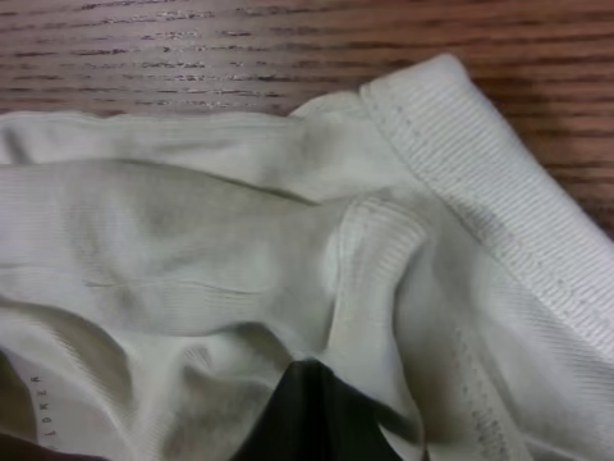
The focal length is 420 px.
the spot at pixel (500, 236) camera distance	0.070 m
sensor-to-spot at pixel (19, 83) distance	0.106 m
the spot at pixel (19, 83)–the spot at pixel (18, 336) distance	0.068 m
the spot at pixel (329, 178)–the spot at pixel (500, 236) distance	0.032 m
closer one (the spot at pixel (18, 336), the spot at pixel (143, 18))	the spot at pixel (143, 18)
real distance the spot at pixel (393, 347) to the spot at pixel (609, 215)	0.044 m
